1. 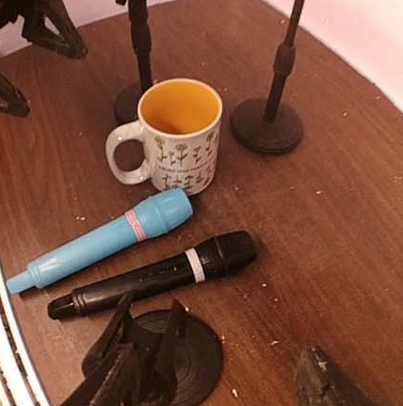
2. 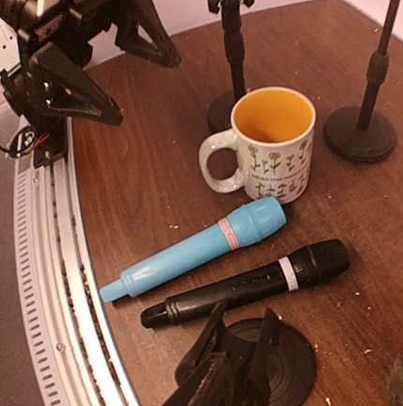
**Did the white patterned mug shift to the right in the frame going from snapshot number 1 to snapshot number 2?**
yes

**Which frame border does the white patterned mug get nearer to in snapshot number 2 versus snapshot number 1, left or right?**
right

